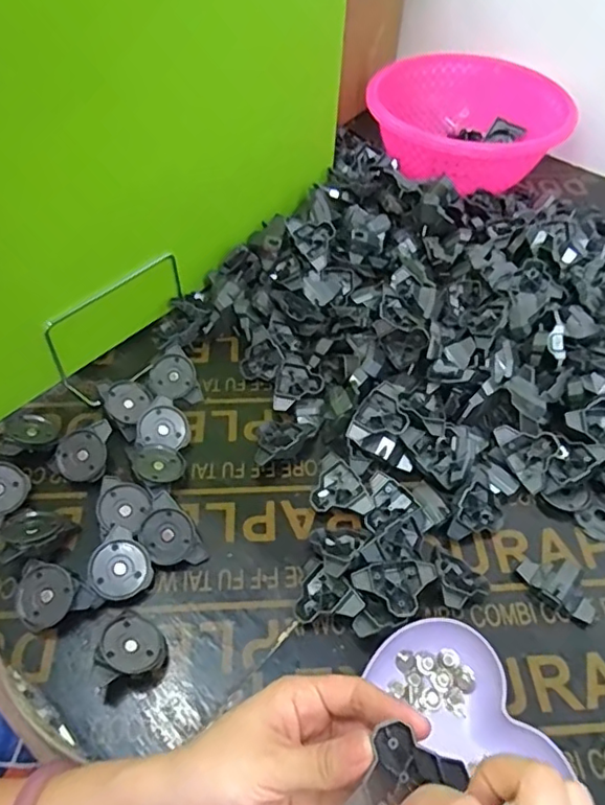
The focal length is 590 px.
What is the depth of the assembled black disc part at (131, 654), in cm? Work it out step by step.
Edge pixels: (130, 611), (131, 679)
Actual size: about 4.9 cm
Size in pixels = sqrt((131 - 130)^2 + (679 - 611)^2) = 68 px
Distance = focal length * actual size / size in pixels = 590 * 4.9 / 68 = 42.5 cm
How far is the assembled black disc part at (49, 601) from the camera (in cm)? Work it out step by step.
Edge pixels: (37, 561), (37, 633)
Actual size: about 5.3 cm
Size in pixels = 633 - 561 = 72 px
Distance = focal length * actual size / size in pixels = 590 * 5.3 / 72 = 43.4 cm
